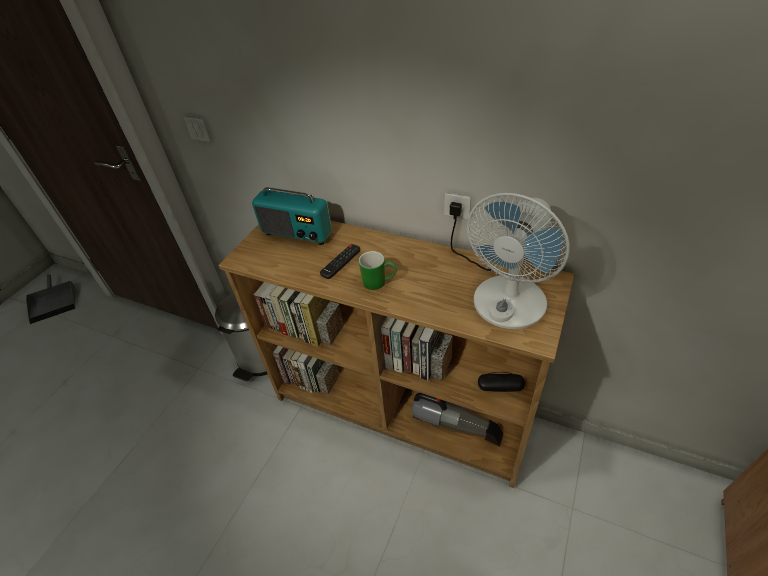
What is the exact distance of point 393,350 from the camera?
1653 mm

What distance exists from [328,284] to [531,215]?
66.0 cm

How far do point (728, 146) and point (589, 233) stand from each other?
15.27 inches

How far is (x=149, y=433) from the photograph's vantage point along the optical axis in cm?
216.5

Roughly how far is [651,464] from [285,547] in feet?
4.798

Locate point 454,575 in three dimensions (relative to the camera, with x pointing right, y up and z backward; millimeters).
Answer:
(248, -1010, -1680)

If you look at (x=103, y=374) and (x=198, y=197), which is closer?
(x=198, y=197)

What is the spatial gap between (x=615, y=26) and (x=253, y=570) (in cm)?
199.0

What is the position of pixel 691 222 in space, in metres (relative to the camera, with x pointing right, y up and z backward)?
(0.799, 0.170, -1.243)

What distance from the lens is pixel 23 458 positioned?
2121 millimetres

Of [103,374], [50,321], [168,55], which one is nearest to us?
[168,55]

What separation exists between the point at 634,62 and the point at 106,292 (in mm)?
2850

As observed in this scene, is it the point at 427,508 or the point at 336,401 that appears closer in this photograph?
the point at 427,508

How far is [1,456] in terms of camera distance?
2136 millimetres

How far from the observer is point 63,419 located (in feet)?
7.382

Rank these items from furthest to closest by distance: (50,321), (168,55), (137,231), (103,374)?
(50,321) > (103,374) > (137,231) > (168,55)

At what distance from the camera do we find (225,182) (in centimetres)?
189.1

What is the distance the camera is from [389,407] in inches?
76.73

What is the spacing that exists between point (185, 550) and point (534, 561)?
50.59 inches

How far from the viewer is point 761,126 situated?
1.038 m

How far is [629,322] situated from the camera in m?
1.545

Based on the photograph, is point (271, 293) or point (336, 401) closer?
point (271, 293)

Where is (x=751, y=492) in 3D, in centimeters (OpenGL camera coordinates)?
(118.6, -66.0, -154.4)
